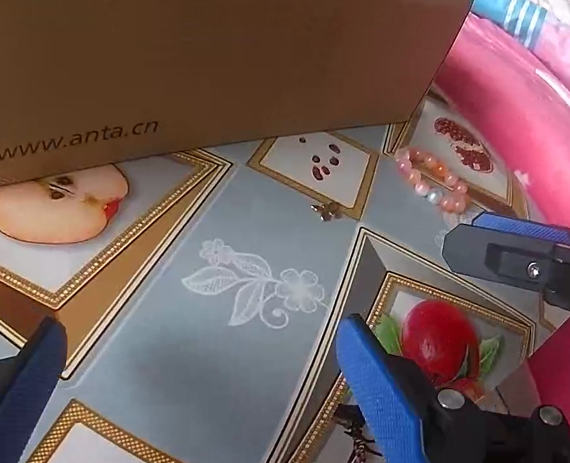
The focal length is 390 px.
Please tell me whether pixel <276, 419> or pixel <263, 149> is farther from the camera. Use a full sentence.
From the camera's viewpoint, the farther of pixel <276, 419> and pixel <263, 149> is pixel <263, 149>.
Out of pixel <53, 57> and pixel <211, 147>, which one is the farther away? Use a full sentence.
Of pixel <53, 57> and pixel <211, 147>, the one sitting further away is pixel <211, 147>.
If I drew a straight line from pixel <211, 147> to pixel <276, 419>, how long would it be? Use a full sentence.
Measured point to point, pixel <211, 147> and pixel <276, 419> are 5.5 inches apart.
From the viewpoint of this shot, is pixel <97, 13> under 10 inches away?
yep
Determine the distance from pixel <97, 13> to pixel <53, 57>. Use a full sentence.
Between pixel <97, 13> and pixel <53, 57>, the distance is 0.9 inches.
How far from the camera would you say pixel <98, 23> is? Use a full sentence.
The range from the camera to pixel <98, 23> is 4.5 inches.
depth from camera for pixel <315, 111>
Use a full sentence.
Pixel <315, 111> is at a depth of 8.8 inches.
